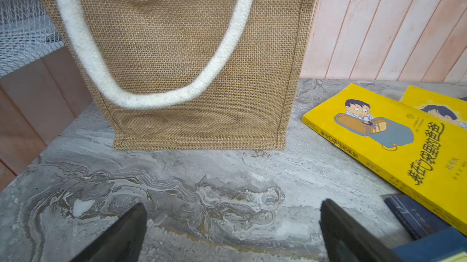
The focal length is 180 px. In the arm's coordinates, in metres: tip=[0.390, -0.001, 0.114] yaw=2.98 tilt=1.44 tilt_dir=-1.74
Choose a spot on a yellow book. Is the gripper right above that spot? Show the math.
Yellow book: pixel (425, 155)
Going straight down, the gripper lands: below the image
Error right in the image ≈ 0.256 m
Error up in the image ≈ 0.108 m
Image right, in the arm's axes = (cos(yaw), sin(yaw)) = (cos(2.98), sin(2.98)) = (-0.987, 0.161)
Image up, in the arm's axes = (-sin(yaw), cos(yaw)) = (-0.161, -0.987)
Move = error right × image right + error up × image up = 0.256 × (-0.987, 0.161) + 0.108 × (-0.161, -0.987) = (-0.270, -0.065) m
Target = tip + move = (0.390, -0.001) + (-0.270, -0.065) = (0.120, -0.066) m
Distance to move = √((-0.270)² + (-0.065)²) = 0.278 m
Lined up (within 0.02 m)? 0.278 ≥ 0.02, so no
